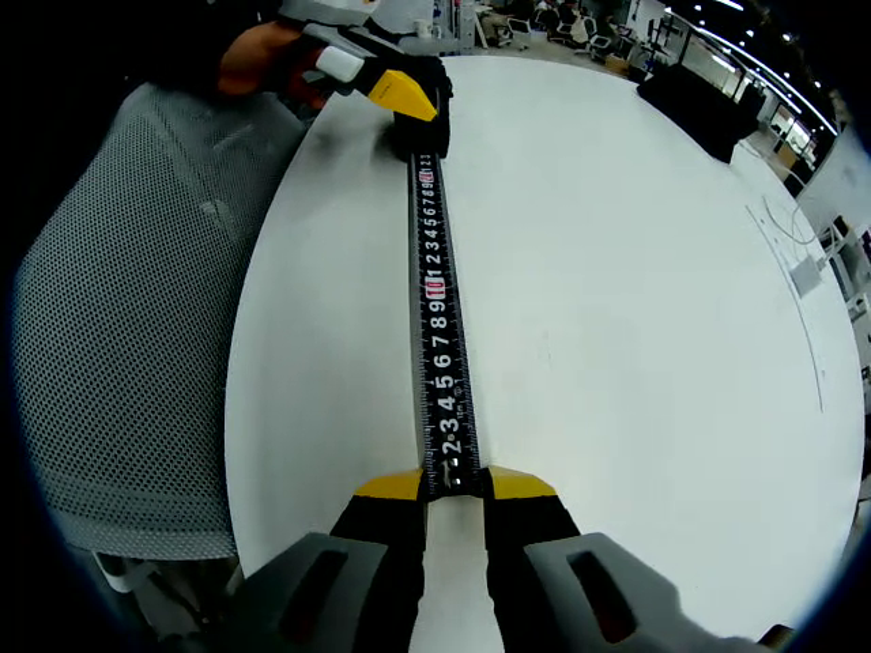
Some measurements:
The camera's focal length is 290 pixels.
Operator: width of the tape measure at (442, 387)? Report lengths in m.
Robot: 0.024 m.
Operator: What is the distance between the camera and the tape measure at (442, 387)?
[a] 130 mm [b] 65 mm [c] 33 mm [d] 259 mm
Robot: a
